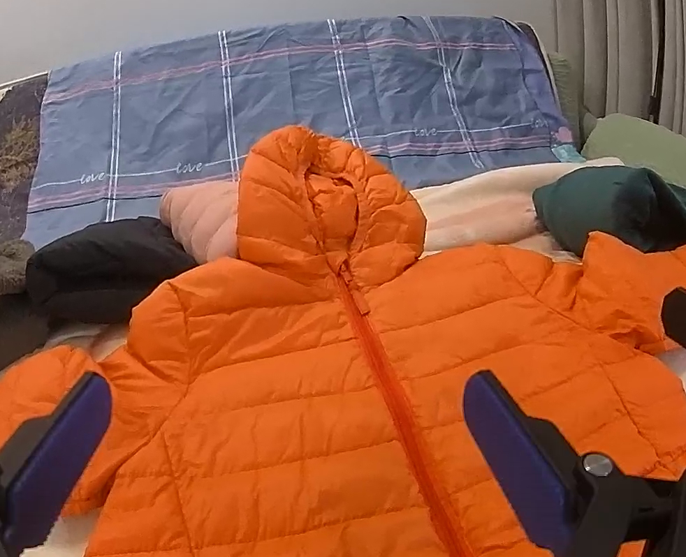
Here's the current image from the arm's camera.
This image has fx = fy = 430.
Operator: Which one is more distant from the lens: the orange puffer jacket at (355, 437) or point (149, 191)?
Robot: point (149, 191)
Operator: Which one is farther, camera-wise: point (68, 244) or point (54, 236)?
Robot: point (54, 236)
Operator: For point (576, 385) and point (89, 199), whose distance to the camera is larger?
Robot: point (89, 199)
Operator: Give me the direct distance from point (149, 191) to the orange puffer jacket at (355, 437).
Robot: 86.8 cm
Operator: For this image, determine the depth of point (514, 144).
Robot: 108.7 cm
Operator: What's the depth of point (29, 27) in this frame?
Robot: 93.2 cm
